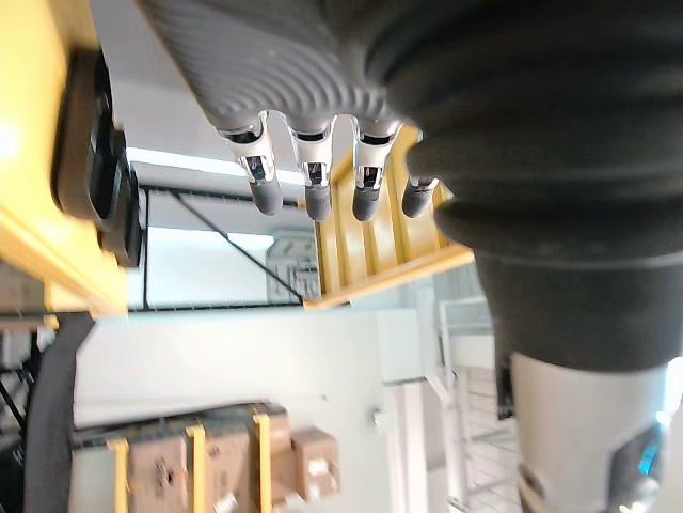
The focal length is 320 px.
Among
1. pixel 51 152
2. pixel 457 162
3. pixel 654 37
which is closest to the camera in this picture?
pixel 654 37

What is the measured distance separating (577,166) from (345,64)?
0.166 ft

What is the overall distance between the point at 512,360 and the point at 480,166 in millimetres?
39

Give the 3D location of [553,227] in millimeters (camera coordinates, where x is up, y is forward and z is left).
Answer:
(6, 51, -33)

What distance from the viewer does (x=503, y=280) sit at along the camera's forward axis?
0.061 metres

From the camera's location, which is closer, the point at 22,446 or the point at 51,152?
the point at 51,152

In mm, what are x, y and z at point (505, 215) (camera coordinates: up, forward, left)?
(9, 57, -28)

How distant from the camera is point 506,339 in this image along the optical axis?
0.065 meters

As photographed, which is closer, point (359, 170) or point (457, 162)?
point (457, 162)

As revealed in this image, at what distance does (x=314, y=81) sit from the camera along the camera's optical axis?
78 millimetres

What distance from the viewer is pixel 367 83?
0.242 ft

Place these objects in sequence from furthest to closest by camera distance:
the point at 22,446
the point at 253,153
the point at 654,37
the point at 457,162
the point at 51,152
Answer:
the point at 22,446 > the point at 51,152 > the point at 253,153 > the point at 457,162 > the point at 654,37

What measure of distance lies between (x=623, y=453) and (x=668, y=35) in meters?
0.063

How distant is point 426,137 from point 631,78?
0.117ft

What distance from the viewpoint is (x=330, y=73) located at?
0.075m

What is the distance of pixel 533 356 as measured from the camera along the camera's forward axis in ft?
0.198

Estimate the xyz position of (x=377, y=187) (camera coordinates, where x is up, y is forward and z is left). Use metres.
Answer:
(0.043, 0.171, -0.015)

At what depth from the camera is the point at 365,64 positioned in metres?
0.066

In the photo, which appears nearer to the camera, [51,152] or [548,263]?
[548,263]

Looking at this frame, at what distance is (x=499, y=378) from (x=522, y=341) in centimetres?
1.4

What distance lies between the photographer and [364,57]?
63mm

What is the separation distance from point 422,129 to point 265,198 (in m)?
0.112

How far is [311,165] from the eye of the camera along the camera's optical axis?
0.151 metres
